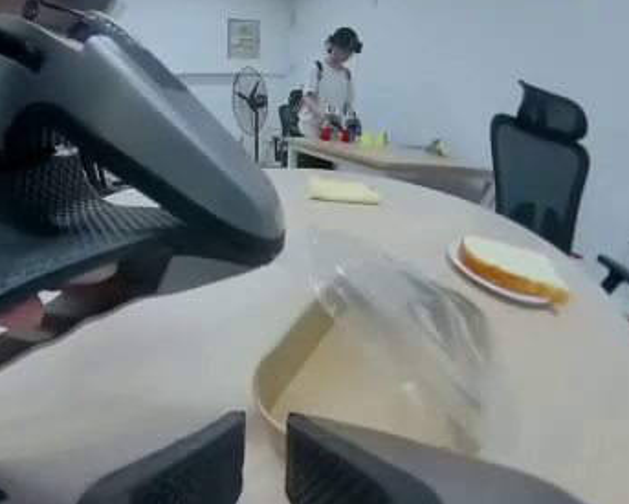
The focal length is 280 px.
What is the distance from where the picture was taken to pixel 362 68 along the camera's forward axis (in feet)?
8.102

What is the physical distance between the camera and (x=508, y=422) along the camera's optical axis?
0.510 feet

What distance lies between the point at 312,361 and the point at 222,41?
4.250 meters

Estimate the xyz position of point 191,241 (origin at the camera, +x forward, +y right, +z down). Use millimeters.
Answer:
(88, -41, -4)

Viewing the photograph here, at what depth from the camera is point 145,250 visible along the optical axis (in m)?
0.082

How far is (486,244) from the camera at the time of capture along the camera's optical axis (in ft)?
1.165

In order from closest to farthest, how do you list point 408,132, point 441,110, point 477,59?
point 477,59, point 441,110, point 408,132

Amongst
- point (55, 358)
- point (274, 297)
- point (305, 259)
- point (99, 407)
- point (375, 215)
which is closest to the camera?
point (99, 407)

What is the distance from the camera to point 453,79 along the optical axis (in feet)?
5.647

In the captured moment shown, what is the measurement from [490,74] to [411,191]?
1.503 metres

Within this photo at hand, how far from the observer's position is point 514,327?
25.1cm

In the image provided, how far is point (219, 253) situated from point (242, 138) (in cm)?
415.8

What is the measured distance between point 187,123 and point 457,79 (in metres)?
2.222

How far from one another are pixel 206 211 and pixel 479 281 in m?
0.315

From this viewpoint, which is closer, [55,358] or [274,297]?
[55,358]

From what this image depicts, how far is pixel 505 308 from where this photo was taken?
0.277 metres

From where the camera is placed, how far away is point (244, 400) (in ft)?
0.507

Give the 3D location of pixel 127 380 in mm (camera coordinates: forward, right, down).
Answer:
(149, -125, 86)

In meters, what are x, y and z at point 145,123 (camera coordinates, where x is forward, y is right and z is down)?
(0.071, -0.048, -0.040)

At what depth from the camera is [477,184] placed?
1583mm

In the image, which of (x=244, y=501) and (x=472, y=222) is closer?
(x=244, y=501)

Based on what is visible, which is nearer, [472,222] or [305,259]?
[305,259]

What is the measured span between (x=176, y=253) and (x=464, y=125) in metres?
2.119
